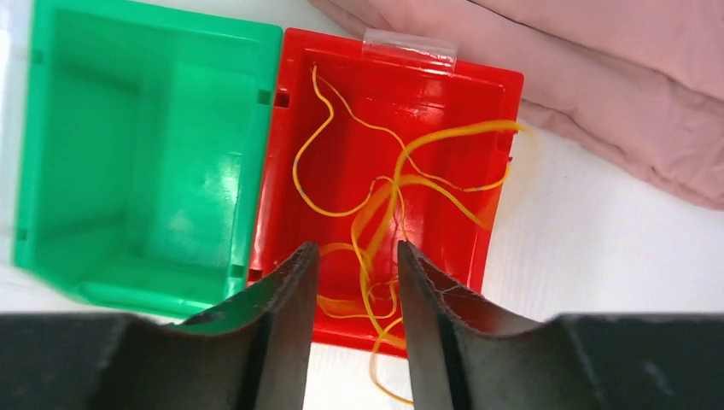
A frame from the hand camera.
To reach the green bin at (152, 80), the hand has to go left.
The camera is separated from the green bin at (152, 80) by 25.0 cm.
